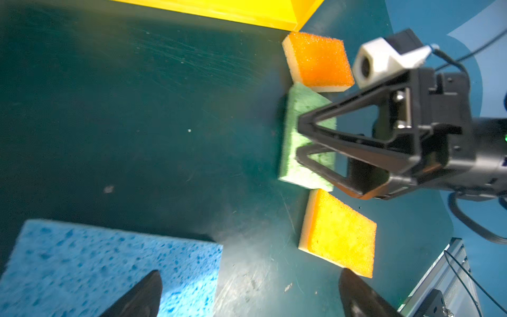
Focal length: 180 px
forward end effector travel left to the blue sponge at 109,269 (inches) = 0.7
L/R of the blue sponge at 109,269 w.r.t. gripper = left
